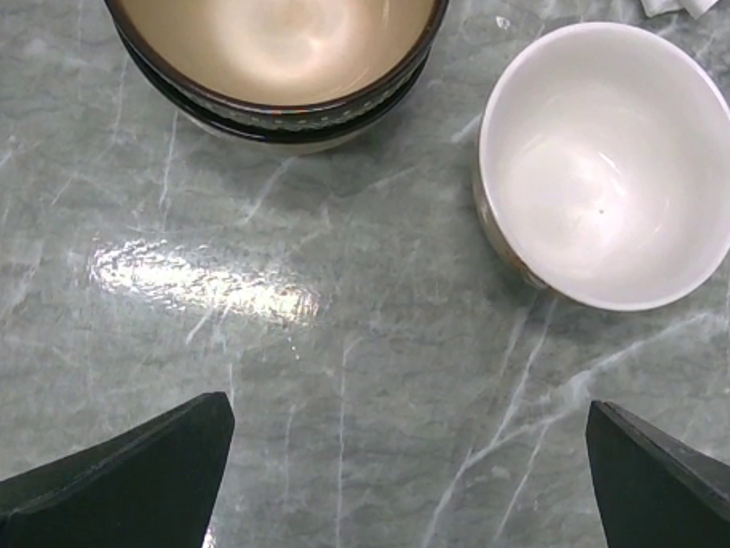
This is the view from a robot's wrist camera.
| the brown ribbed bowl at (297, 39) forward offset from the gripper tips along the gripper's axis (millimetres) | 164 |
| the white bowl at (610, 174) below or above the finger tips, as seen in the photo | above |
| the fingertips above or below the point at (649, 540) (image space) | above |
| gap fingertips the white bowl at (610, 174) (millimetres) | 193 |
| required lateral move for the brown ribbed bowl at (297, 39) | left |
